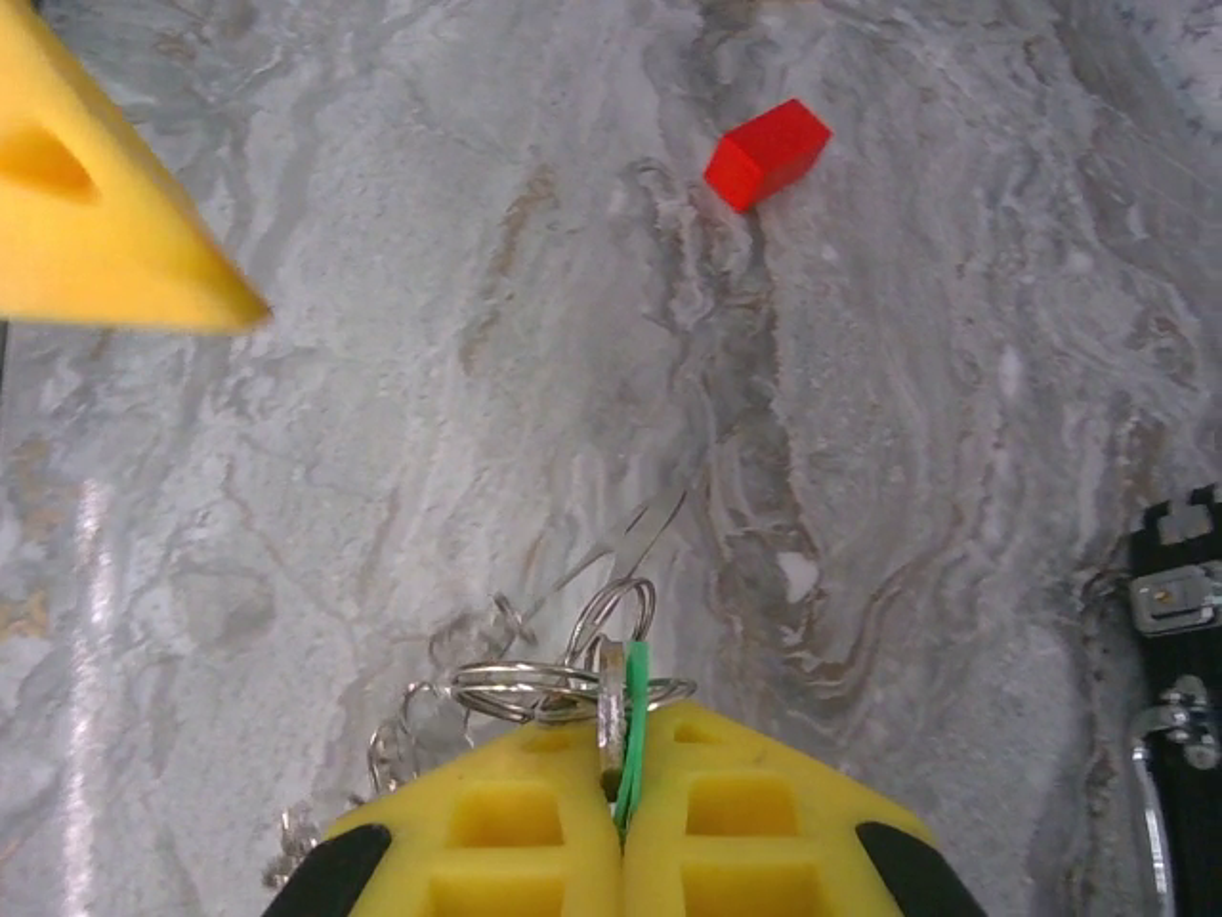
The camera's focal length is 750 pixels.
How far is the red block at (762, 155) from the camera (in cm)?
39.3
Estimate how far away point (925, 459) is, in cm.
35.5
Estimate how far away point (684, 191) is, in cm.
38.6
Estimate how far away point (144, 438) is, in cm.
27.1
